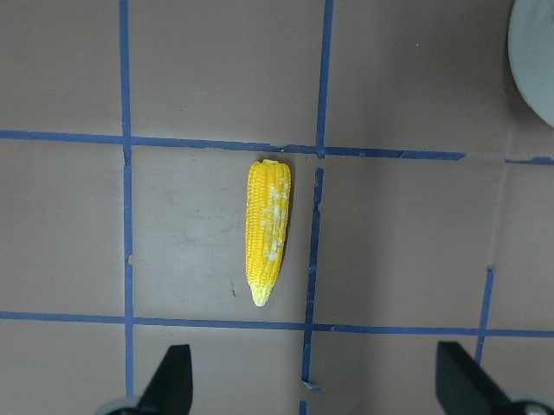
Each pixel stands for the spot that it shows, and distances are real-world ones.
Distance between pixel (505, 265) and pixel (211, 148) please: 16.5 inches
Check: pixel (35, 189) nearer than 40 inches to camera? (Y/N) Y
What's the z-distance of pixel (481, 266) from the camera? Approximately 21.1 inches.
